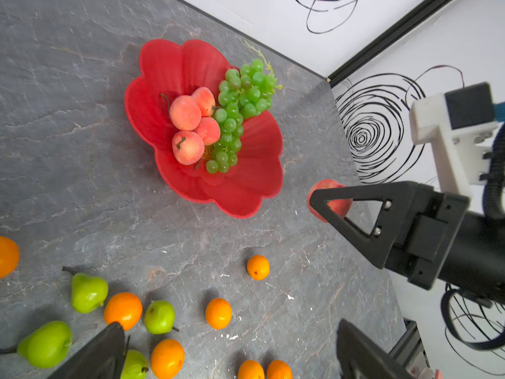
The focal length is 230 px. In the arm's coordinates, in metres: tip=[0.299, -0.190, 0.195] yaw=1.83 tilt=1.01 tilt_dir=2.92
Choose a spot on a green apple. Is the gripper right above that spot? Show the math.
Green apple: pixel (160, 313)
Where the gripper would land: (130, 312)
Error right in the picture ≈ 0.030 m
Error up in the picture ≈ -0.002 m
Picture right, in the arm's axes = (cos(yaw), sin(yaw)) = (cos(1.83), sin(1.83)) = (-0.256, 0.967)
Picture up, in the arm's axes = (-sin(yaw), cos(yaw)) = (-0.967, -0.256)
Move = error right × picture right + error up × picture up = 0.030 × (-0.256, 0.967) + (-0.002) × (-0.967, -0.256) = (-0.006, 0.030) m
Target = tip + move = (0.299, -0.190) + (-0.006, 0.030) = (0.293, -0.160) m
Length of the move = √((-0.006)² + 0.030²) = 0.031 m
Lined up (within 0.02 m)? 0.031 ≥ 0.02, so no
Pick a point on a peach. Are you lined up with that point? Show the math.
Peach: pixel (185, 109)
Where the gripper would land: (130, 312)
Error right in the picture ≈ 0.024 m
Error up in the picture ≈ 0.220 m
Picture right, in the arm's axes = (cos(yaw), sin(yaw)) = (cos(1.83), sin(1.83)) = (-0.256, 0.967)
Picture up, in the arm's axes = (-sin(yaw), cos(yaw)) = (-0.967, -0.256)
Move = error right × picture right + error up × picture up = 0.024 × (-0.256, 0.967) + 0.220 × (-0.967, -0.256) = (-0.219, -0.033) m
Target = tip + move = (0.299, -0.190) + (-0.219, -0.033) = (0.080, -0.223) m
Length of the move = √((-0.219)² + (-0.033)²) = 0.221 m
Lined up (within 0.02 m)? 0.221 ≥ 0.02, so no
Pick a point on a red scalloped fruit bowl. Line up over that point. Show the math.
Red scalloped fruit bowl: pixel (178, 68)
Where the gripper would land: (130, 312)
Error right in the picture ≈ 0.016 m
Error up in the picture ≈ 0.300 m
Picture right, in the arm's axes = (cos(yaw), sin(yaw)) = (cos(1.83), sin(1.83)) = (-0.256, 0.967)
Picture up, in the arm's axes = (-sin(yaw), cos(yaw)) = (-0.967, -0.256)
Move = error right × picture right + error up × picture up = 0.016 × (-0.256, 0.967) + 0.300 × (-0.967, -0.256) = (-0.294, -0.061) m
Target = tip + move = (0.299, -0.190) + (-0.294, -0.061) = (0.005, -0.251) m
Length of the move = √((-0.294)² + (-0.061)²) = 0.300 m
Lined up before the move (within 0.02 m)? 0.300 ≥ 0.02, so no
